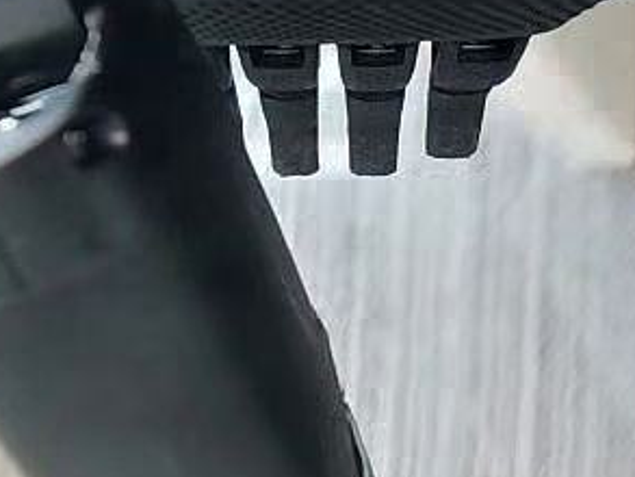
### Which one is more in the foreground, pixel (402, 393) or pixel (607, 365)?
pixel (607, 365)

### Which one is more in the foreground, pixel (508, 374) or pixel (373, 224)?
pixel (508, 374)

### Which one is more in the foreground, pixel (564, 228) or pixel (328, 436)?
pixel (328, 436)

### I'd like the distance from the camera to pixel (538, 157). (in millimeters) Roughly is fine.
680

